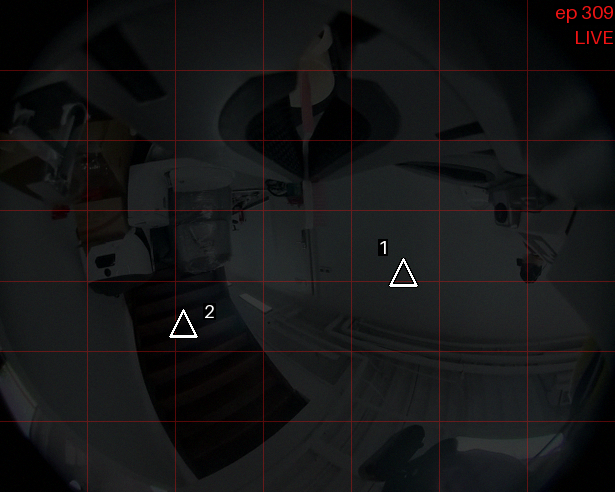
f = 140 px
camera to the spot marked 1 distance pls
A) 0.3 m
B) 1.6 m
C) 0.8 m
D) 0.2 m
B

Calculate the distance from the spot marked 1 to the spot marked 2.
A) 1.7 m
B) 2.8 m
B

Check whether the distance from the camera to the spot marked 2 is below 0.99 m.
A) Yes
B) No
B

